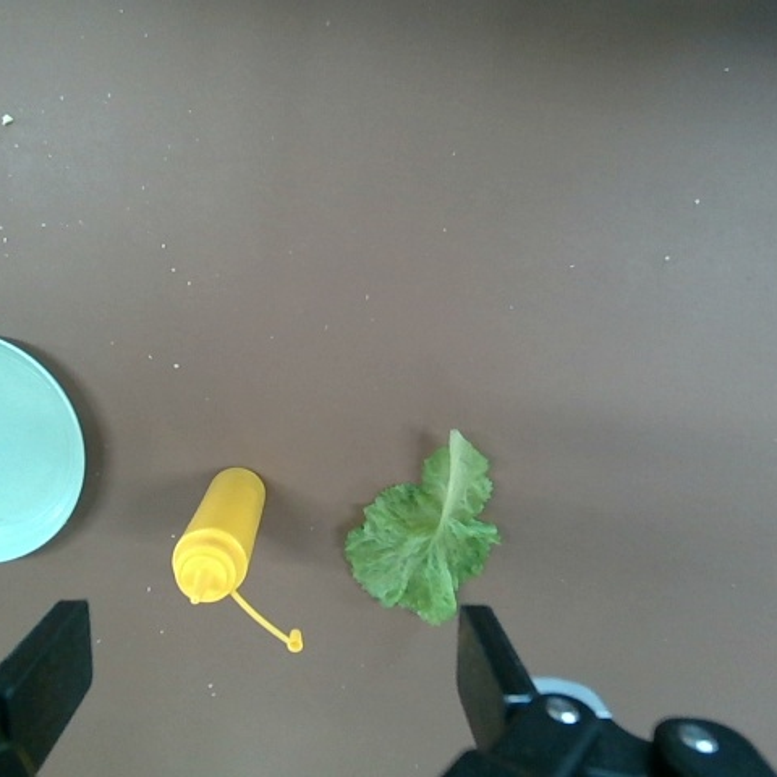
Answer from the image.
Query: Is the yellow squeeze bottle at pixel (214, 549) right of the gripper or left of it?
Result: Pretty sure it's left.
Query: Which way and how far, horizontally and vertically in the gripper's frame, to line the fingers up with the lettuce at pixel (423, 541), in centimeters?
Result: It's 9.6 cm right and 10.1 cm down.
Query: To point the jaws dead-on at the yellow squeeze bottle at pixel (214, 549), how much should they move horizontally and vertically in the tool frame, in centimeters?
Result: Go 5.2 cm left and 6.1 cm down.
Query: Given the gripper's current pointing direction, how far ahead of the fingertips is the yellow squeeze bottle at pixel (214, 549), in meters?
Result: Something like 0.211 m.
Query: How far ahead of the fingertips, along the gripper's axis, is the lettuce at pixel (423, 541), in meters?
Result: 0.333 m.
